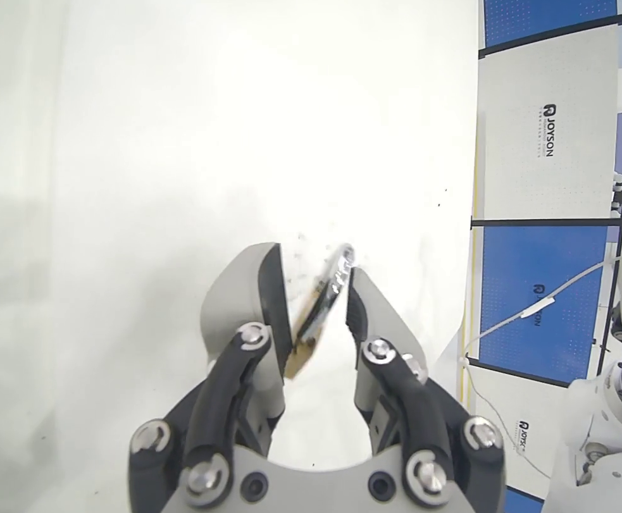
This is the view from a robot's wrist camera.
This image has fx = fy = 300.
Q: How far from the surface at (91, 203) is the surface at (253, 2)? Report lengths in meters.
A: about 0.130 m
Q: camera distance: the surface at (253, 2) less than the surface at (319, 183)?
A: yes
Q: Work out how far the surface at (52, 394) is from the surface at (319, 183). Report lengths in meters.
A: about 0.175 m
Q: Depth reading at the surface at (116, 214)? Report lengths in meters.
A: about 0.121 m
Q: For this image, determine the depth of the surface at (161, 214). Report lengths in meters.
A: about 0.134 m
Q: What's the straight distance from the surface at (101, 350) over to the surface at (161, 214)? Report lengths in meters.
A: about 0.061 m
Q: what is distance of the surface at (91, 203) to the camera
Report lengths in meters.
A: about 0.114 m
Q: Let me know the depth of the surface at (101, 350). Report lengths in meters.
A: about 0.120 m
